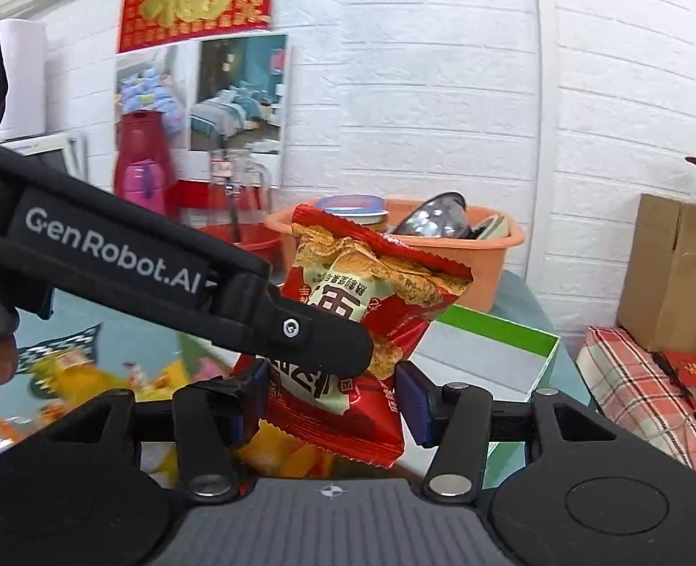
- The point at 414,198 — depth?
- The point at 414,198 sits about 27 inches away.
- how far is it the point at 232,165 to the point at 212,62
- Around 9 inches, point to point.
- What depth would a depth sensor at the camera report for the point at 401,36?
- Maybe 23 inches.
